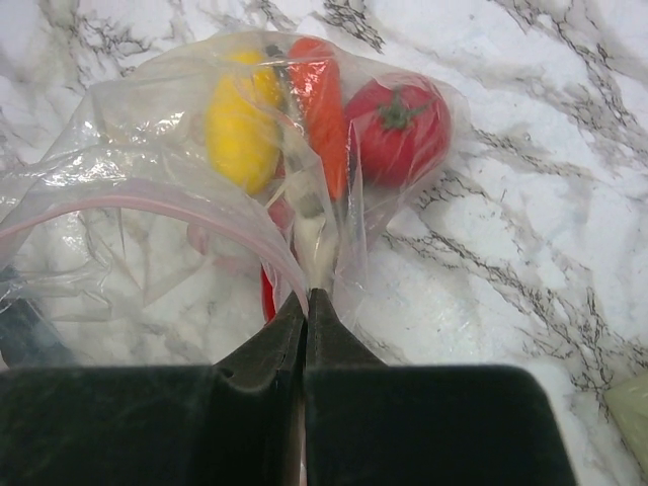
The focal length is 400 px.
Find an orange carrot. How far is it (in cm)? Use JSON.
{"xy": [316, 75], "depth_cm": 27.0}
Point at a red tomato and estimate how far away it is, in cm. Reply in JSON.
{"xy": [399, 115], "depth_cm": 26.3}
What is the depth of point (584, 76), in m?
0.320
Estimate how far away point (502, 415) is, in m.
0.031
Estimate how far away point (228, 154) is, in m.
0.276
